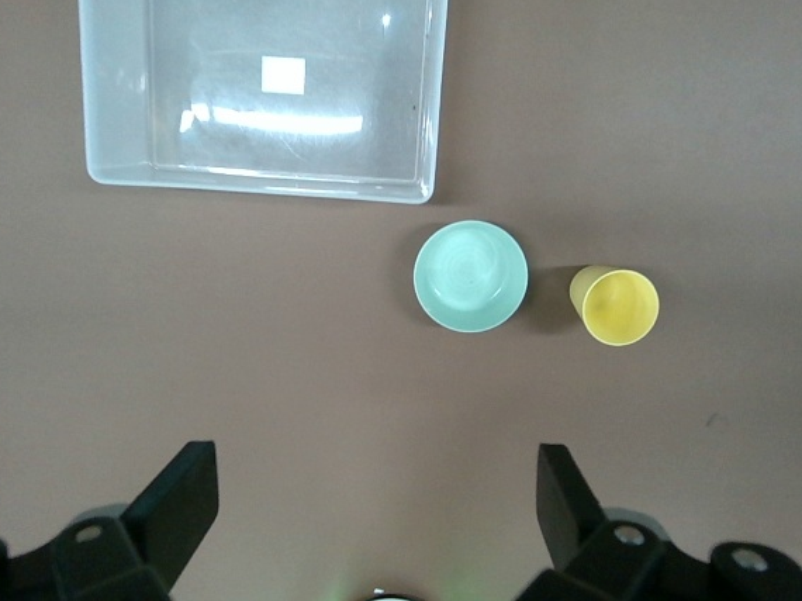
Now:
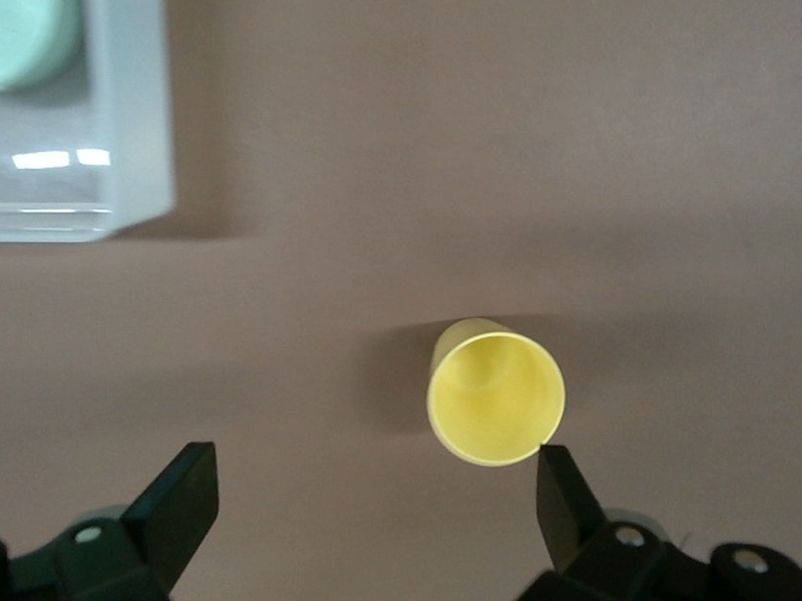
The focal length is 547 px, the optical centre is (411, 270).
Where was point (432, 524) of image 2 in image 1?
[557, 393]
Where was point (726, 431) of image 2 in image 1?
[748, 349]
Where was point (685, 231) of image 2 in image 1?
[735, 220]
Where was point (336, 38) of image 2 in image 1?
[533, 89]
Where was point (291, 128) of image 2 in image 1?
[500, 142]
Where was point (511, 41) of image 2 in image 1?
[638, 97]
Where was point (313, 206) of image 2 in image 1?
[507, 190]
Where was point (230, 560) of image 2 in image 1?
[429, 406]
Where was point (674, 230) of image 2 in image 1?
[728, 219]
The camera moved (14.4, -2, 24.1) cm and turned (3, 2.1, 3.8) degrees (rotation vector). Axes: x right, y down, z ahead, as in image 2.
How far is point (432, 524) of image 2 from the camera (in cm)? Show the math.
Same point in image 1: (557, 393)
Lens distortion: small
With the camera's turn undone = (557, 393) rotated by (-3, -2.1, -3.8) degrees = (546, 413)
Parallax in x = 546 - 432 = 114 px
Pixels from centre = 546 - 411 = 135 px
Depth = (focal length × move right - pixels from centre × move ahead) / parallax = (547 × 14.4 - 135 × 24.1) / 114 = (7876.8 - 3253.5) / 114 = 4623.3 / 114 = 40.6 cm
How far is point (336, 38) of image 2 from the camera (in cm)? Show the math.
Same point in image 1: (533, 89)
Lens distortion: small
With the camera's turn undone = (533, 89) rotated by (-3, -2.1, -3.8) degrees = (499, 115)
Parallax in x = 499 - 336 = 163 px
Pixels from centre = 499 - 411 = 88 px
Depth = (focal length × move right - pixels from centre × move ahead) / parallax = (547 × 14.4 - 88 × 24.1) / 163 = (7876.8 - 2120.8) / 163 = 5756 / 163 = 35.3 cm
